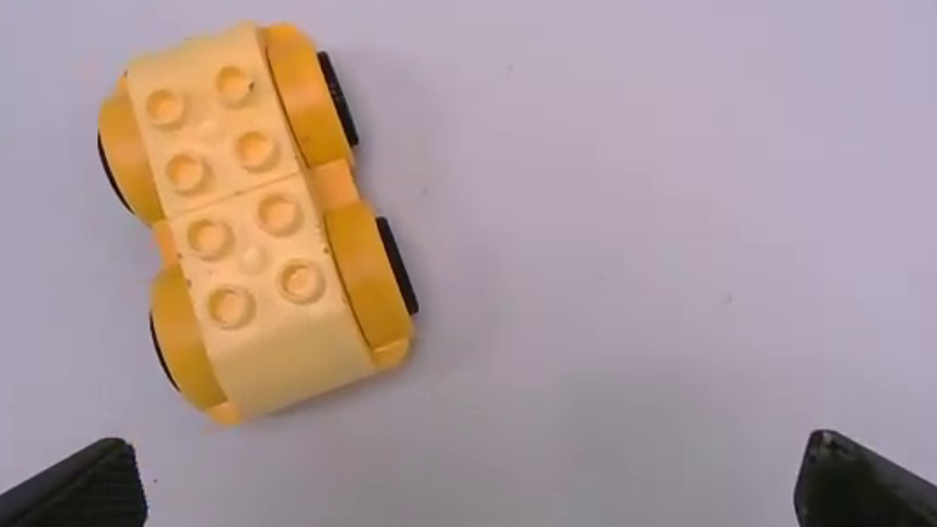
The yellow lego block @ [283, 301] lies ahead of the gripper tips, along the gripper axis, by 0.056 metres.
Measured against the claw, the yellow lego block @ [283, 301] lies left.
